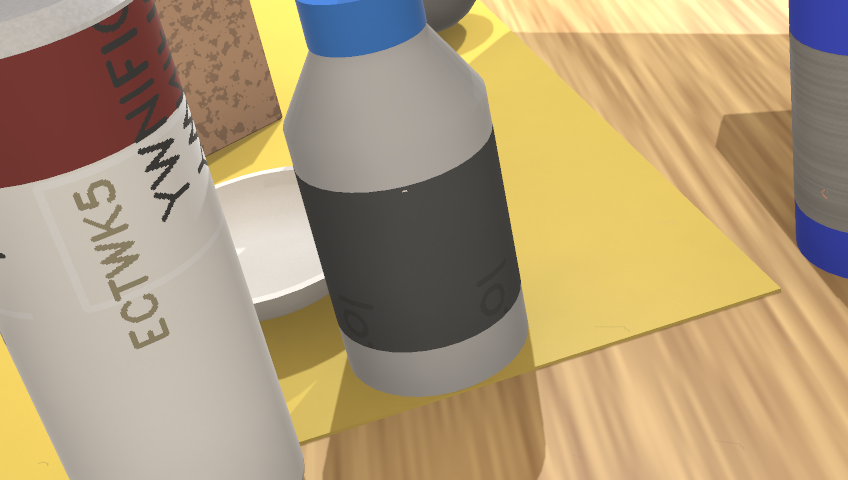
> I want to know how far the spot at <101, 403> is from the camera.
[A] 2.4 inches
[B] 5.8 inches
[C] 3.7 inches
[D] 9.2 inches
D
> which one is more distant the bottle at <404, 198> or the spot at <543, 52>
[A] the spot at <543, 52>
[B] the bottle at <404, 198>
A
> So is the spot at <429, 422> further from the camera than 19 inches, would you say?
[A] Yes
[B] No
B
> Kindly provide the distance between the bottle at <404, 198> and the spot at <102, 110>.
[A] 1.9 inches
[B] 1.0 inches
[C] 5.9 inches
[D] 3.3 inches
D
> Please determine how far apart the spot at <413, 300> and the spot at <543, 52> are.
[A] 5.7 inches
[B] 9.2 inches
B
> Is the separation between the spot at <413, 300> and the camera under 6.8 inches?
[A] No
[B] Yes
A
